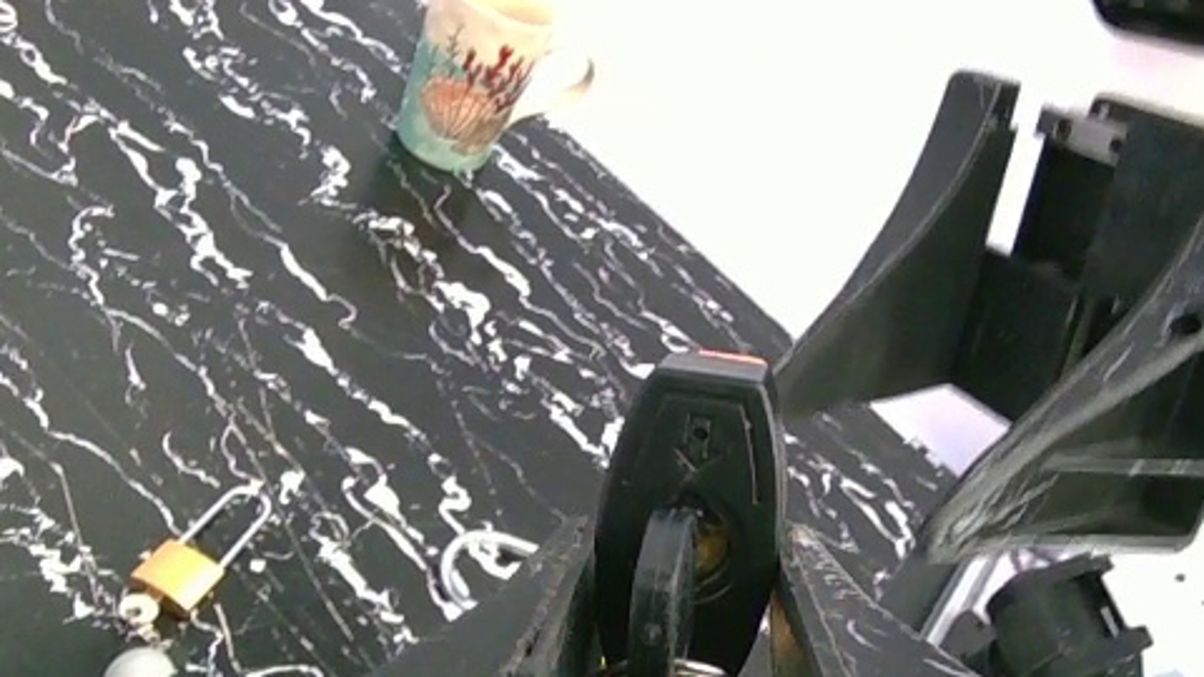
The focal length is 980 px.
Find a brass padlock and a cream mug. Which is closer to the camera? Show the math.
Brass padlock: pixel (176, 577), depth ≈ 43.5 cm
Cream mug: pixel (482, 63), depth ≈ 69.7 cm
Depths: 43.5 < 69.7
Closer: brass padlock
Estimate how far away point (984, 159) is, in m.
0.289
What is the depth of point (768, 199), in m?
0.892
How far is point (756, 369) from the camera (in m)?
0.131
